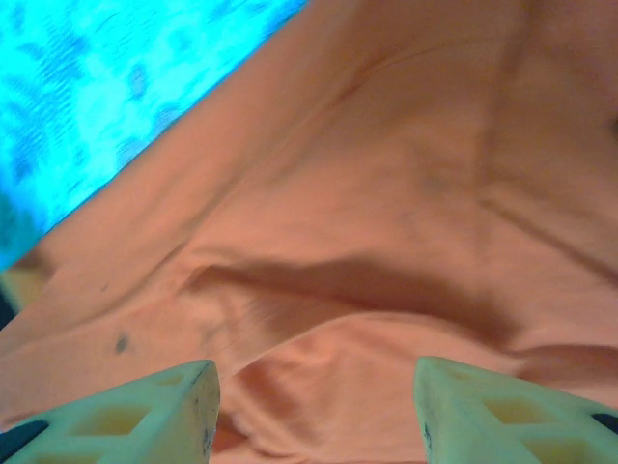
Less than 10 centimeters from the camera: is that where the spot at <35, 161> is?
nope
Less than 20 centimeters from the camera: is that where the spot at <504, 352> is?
yep
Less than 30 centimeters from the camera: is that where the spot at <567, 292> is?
yep
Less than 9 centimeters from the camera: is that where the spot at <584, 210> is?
nope
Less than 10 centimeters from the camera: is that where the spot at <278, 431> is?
nope
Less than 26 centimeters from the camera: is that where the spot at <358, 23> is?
yep
